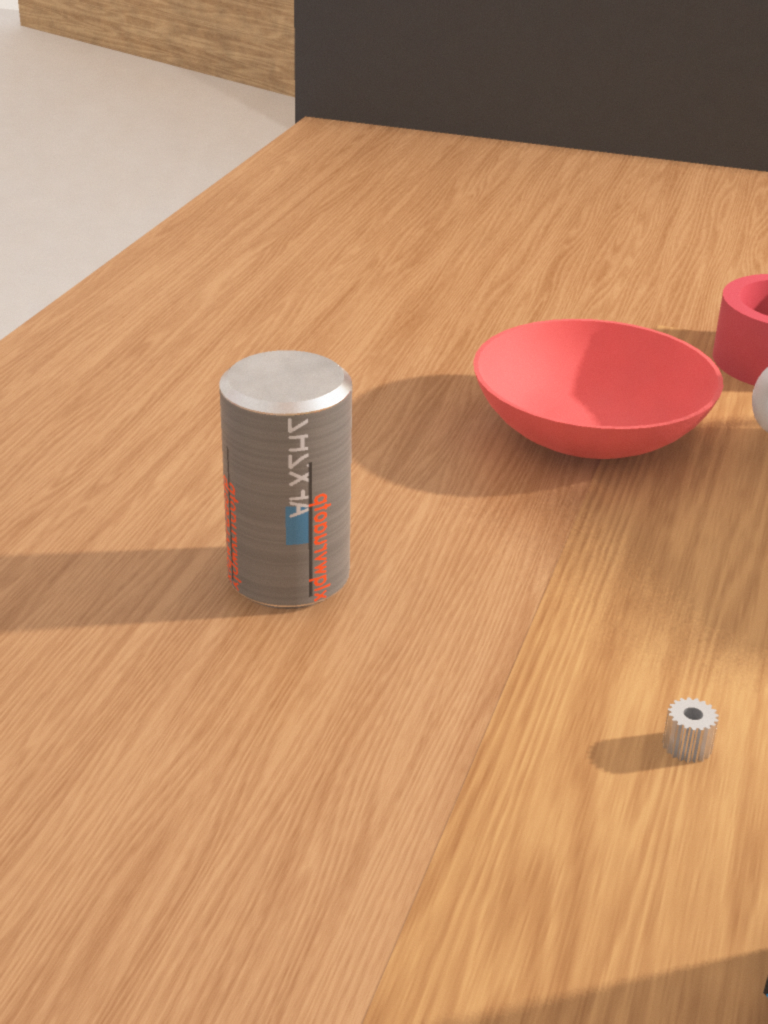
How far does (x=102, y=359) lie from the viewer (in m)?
0.964

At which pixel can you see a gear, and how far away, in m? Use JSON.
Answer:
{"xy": [690, 730], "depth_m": 0.614}

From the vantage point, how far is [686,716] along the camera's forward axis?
62.8cm

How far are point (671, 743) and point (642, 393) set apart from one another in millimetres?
347

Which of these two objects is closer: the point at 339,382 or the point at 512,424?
the point at 339,382

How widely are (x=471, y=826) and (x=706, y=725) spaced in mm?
119

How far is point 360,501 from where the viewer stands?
810mm

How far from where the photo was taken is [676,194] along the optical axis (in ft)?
4.257

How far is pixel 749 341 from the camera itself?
0.942m

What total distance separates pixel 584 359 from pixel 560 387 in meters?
0.028

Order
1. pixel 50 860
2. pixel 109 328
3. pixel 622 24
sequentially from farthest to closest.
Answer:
pixel 622 24 > pixel 109 328 > pixel 50 860

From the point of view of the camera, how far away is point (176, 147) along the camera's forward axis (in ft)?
13.589

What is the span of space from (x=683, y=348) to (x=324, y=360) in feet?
1.030

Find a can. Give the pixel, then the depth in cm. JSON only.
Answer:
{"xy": [287, 477], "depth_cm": 66.9}

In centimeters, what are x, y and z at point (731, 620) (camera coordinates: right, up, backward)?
(18.3, -5.7, -71.7)

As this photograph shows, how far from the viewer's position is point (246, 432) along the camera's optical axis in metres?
0.662

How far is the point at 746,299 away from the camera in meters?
0.992

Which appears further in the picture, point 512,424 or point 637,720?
point 512,424

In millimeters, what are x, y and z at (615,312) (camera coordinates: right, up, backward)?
(180, 155, -1056)
